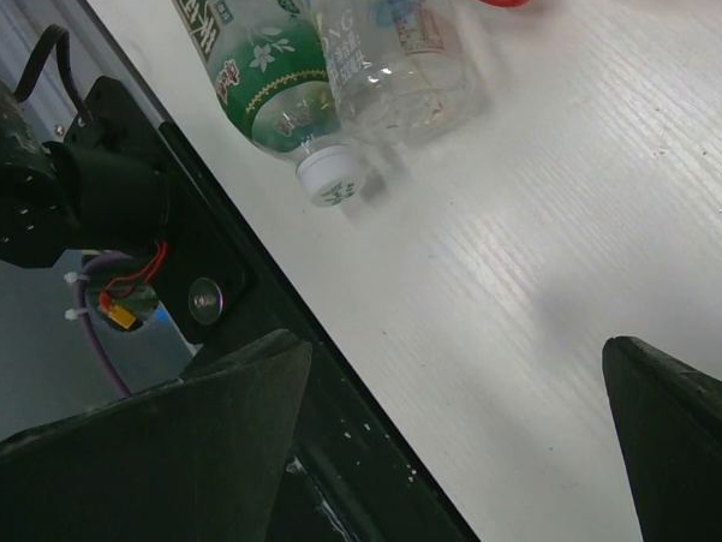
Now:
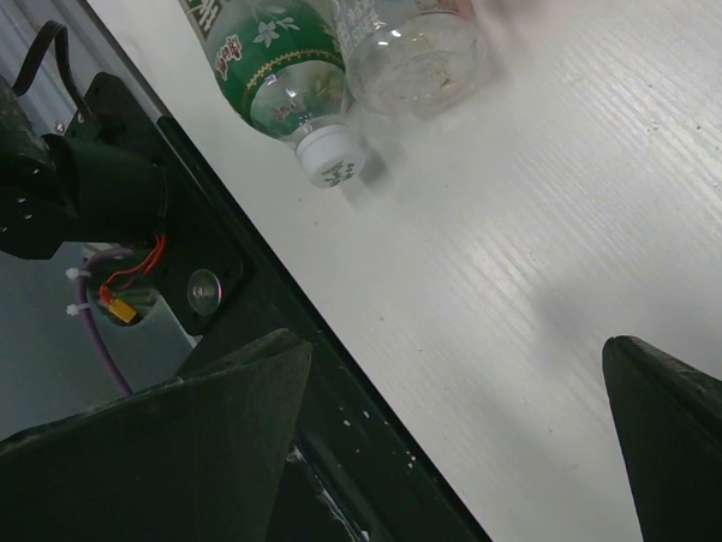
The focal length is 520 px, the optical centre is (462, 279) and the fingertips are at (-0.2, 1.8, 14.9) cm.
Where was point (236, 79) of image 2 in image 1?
[235, 103]
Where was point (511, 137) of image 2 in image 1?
[512, 159]
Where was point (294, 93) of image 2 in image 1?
[294, 114]
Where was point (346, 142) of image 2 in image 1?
[346, 164]
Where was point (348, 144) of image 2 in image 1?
[348, 165]
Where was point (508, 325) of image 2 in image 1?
[511, 343]
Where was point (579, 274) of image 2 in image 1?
[584, 296]
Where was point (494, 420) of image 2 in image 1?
[495, 436]
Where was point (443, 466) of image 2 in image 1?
[444, 480]
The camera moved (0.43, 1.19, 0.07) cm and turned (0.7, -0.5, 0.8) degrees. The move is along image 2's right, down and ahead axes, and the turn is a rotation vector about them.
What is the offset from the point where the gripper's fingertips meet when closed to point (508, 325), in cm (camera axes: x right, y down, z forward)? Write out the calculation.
In image 1: (511, 343)
Lens distortion: small
With the camera's turn undone = (511, 343) rotated by (-0.7, 0.5, -0.8) degrees = (517, 349)
Parallax in y = 349 - 325 = 24 px
Pixels from centre = 349 - 279 = 70 px
Depth = (focal length * move down - pixels from centre * move ahead) / parallax = (520 * 1.19 - 70 * 0.07) / 24 = (618.8 - 4.9) / 24 = 613.9 / 24 = 25.6 cm
Right of the camera = (x - centre x) * depth / focal length = (508 - 462) * 25.6 / 520 = 2.3 cm
Down from the camera = (y - centre y) * depth / focal length = (325 - 279) * 25.6 / 520 = 2.3 cm
From the fingertips = (right, down, depth) - fingertips = (2.3, 2.3, 25.6) - (-0.2, 1.8, 14.9) = (2.5, 0.5, 10.7) cm
If I closed now, would that point be between the fingertips? no
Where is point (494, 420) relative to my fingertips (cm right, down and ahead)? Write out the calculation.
In image 1: (495, 436)
Lens distortion: small
With the camera's turn undone = (495, 436) rotated by (-0.7, 0.5, -0.8) degrees = (502, 443)
Parallax in y = 443 - 420 = 23 px
Pixels from centre = 443 - 279 = 164 px
Depth = (focal length * move down - pixels from centre * move ahead) / parallax = (520 * 1.19 - 164 * 0.07) / 23 = (618.8 - 11.48) / 23 = 607.32 / 23 = 26.4 cm
Right of the camera = (x - centre x) * depth / focal length = (494 - 462) * 26.4 / 520 = 1.6 cm
Down from the camera = (y - centre y) * depth / focal length = (420 - 279) * 26.4 / 520 = 7.2 cm
From the fingertips = (right, down, depth) - fingertips = (1.6, 7.2, 26.4) - (-0.2, 1.8, 14.9) = (1.8, 5.4, 11.5) cm
If I closed now, would that point be between the fingertips? no
